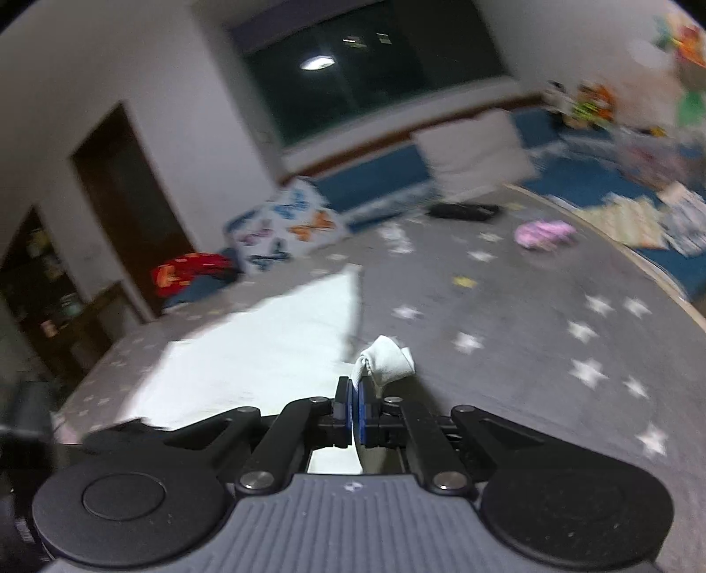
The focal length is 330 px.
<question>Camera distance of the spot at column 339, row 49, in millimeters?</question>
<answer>2120mm</answer>
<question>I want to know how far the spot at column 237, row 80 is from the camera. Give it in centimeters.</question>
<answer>197.2cm</answer>
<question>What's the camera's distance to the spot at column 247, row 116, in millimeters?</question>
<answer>1988mm</answer>
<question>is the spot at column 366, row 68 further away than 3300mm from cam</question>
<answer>No</answer>
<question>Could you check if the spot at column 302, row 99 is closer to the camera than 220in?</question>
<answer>Yes</answer>
